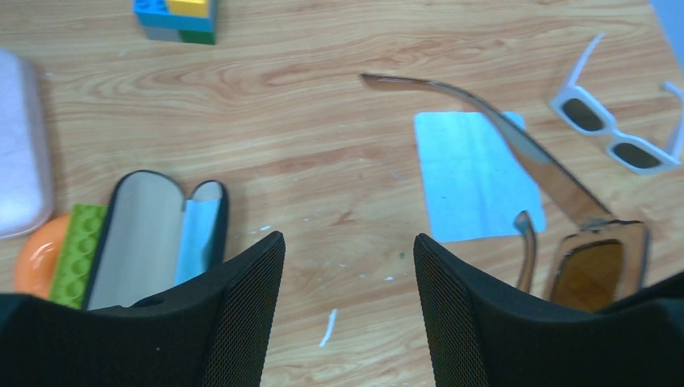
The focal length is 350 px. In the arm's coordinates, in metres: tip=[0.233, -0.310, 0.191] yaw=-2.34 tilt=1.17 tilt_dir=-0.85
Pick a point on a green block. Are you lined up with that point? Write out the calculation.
Green block: at (77, 254)
Going straight down, the gripper lands at: (310, 271)
Error right in the picture: about -0.179 m
Error up in the picture: about 0.004 m
Picture right, in the arm's axes = (cos(yaw), sin(yaw)) = (cos(-2.34), sin(-2.34)) = (-0.696, -0.718)
Picture up, in the arm's axes = (-sin(yaw), cos(yaw)) = (0.718, -0.696)
Move = error right * picture right + error up * picture up = -0.179 * (-0.696, -0.718) + 0.004 * (0.718, -0.696) = (0.127, 0.126) m
Target = tip + move = (0.233, -0.310) + (0.127, 0.126) = (0.360, -0.184) m
Length of the move = sqrt(0.127^2 + 0.126^2) = 0.179 m
Lined up (within 0.02 m)? 0.179 >= 0.02, so no
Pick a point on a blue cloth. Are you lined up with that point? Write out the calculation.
Blue cloth: at (471, 172)
Going straight down, the gripper lands at: (310, 271)
Error right in the picture: about 0.167 m
Error up in the picture: about 0.108 m
Picture right, in the arm's axes = (cos(yaw), sin(yaw)) = (cos(-2.34), sin(-2.34)) = (-0.696, -0.718)
Picture up, in the arm's axes = (-sin(yaw), cos(yaw)) = (0.718, -0.696)
Move = error right * picture right + error up * picture up = 0.167 * (-0.696, -0.718) + 0.108 * (0.718, -0.696) = (-0.039, -0.195) m
Target = tip + move = (0.233, -0.310) + (-0.039, -0.195) = (0.194, -0.505) m
Length of the move = sqrt((-0.039)^2 + (-0.195)^2) = 0.199 m
Lined up (within 0.02 m)? 0.199 >= 0.02, so no
